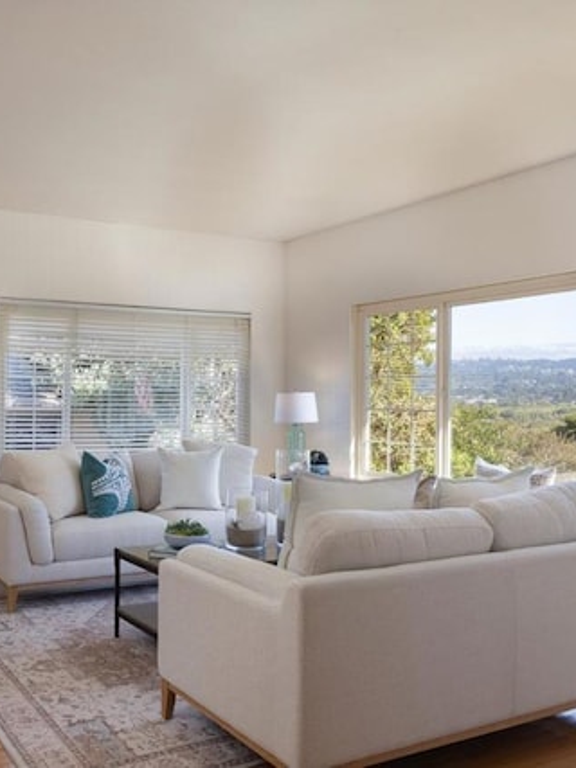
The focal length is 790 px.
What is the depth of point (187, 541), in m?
3.910
